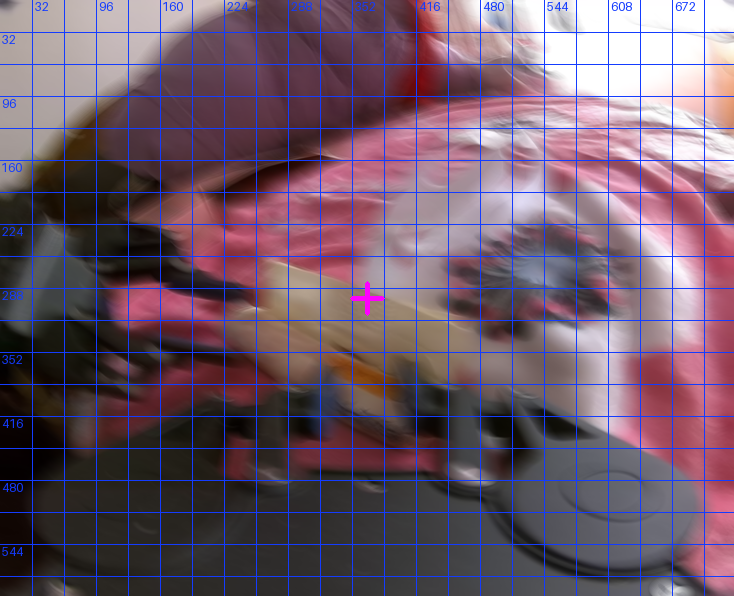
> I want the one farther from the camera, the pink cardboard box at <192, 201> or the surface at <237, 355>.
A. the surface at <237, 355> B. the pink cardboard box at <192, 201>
B.
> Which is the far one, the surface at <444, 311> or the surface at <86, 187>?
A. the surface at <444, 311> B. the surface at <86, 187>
B.
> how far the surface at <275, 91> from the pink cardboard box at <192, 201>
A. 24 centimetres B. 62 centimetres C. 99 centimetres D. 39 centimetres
D.
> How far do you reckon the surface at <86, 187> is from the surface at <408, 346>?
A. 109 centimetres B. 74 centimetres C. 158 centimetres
C.
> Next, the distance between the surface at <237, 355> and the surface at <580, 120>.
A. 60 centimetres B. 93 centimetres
A.
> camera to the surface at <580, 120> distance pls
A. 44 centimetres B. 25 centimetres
A.
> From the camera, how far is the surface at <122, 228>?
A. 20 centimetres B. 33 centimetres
A.
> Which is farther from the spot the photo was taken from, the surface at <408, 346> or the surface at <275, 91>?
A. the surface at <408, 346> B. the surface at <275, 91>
B.
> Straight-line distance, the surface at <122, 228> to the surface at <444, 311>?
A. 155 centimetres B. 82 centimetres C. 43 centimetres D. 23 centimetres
D.
